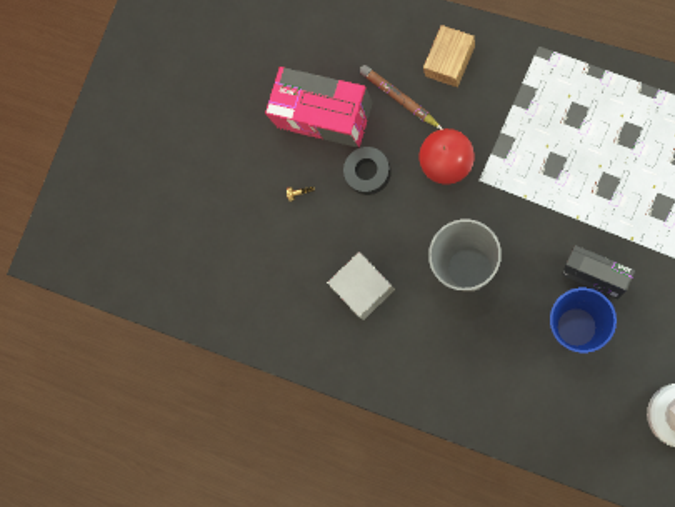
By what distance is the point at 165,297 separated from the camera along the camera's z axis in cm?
117.6

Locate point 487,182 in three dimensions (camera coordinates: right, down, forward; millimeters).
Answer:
(209, -99, 1103)

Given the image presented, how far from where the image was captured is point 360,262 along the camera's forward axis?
3.558 feet

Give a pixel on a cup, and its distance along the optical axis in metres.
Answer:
(582,319), 1.038 metres

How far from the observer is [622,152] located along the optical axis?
1.070 meters

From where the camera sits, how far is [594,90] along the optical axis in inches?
43.05

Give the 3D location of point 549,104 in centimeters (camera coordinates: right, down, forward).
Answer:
(29.5, -20.8, 110.4)

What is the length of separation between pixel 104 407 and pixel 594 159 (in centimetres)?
132.2

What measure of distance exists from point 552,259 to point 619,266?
11.8cm

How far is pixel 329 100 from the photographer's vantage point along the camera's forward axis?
1.107m

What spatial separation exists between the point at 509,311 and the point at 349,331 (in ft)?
0.729

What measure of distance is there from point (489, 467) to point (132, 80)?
41.88 inches

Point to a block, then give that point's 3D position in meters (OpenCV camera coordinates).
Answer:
(360, 286), at (0.032, 0.044, 1.079)

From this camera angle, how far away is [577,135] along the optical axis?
1.087 meters

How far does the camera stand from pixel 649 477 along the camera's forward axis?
3.244 ft

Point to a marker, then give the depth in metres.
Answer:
(397, 95), 1.139 metres

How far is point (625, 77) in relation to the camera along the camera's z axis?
42.81 inches
